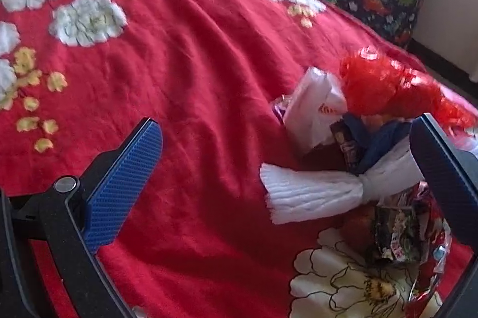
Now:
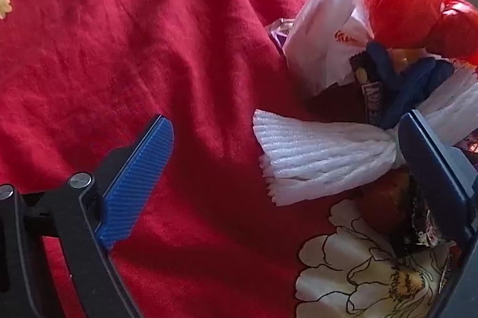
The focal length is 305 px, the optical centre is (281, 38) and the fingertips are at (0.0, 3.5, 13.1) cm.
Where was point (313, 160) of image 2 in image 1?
[299, 194]
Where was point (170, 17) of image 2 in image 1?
[197, 96]
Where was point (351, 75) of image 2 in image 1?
[331, 137]
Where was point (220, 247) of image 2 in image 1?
[236, 258]
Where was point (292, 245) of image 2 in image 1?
[288, 255]
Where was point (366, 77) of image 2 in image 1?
[343, 138]
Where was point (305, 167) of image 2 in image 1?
[293, 198]
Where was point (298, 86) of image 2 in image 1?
[293, 147]
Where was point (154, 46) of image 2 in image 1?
[187, 119]
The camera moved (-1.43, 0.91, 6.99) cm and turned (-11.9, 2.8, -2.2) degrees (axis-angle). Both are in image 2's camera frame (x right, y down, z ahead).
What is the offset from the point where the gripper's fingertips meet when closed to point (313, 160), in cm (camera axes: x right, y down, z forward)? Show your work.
In image 1: (299, 194)
Lens distortion: too large to triangulate
Depth by eye ≈ 12.1 cm
Right of the camera ≈ 1.3 cm
Down from the camera ≈ 5.2 cm
From the fingertips = (right, down, depth) - fingertips = (1.3, 5.2, 12.1) - (0.0, 3.5, 13.1) = (1.3, 1.7, -1.0) cm
Would closing now pinch that exact spot? maybe
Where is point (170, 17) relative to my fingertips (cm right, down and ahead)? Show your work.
In image 1: (197, 96)
Lens distortion: too large to triangulate
Depth by eye ≈ 20.0 cm
Right of the camera ≈ -7.7 cm
Down from the camera ≈ -1.5 cm
From the fingertips = (right, down, depth) - fingertips = (-7.7, -1.5, 20.0) - (0.0, 3.5, 13.1) = (-7.7, -5.0, 6.9) cm
Would closing now pinch that exact spot? no
